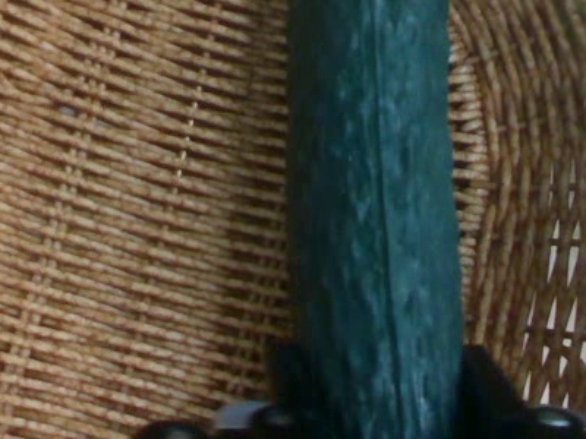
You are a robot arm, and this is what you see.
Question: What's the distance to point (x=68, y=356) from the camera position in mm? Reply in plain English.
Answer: That's 233 millimetres.

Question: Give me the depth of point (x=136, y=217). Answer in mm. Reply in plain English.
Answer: About 242 millimetres.

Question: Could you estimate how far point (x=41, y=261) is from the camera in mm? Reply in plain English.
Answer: Around 236 millimetres.

